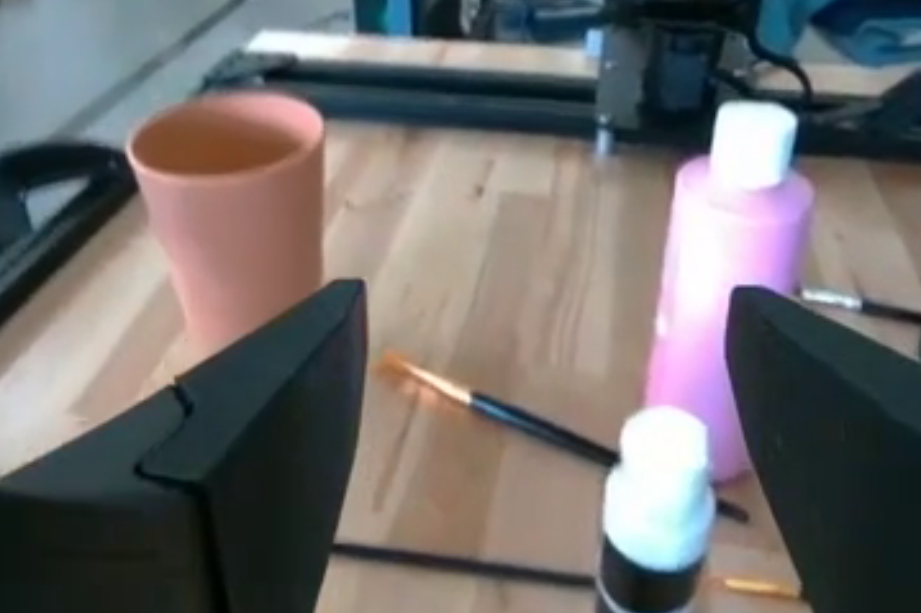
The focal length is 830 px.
- If the end effector travels 20 cm straight along where it's pointed, does it stop short of the tiny bottle at pixel (650,519)? (Y/N)
- N
- left or right of the gripper, the tiny bottle at pixel (650,519)? Reply in plain English.
- Relative to my fingers, the tiny bottle at pixel (650,519) is on my right.
- To aim the TCP right at the tiny bottle at pixel (650,519), is that up or down in the image? Reply in plain English.
- To face the tiny bottle at pixel (650,519) head-on, the arm should shift in its camera frame down.
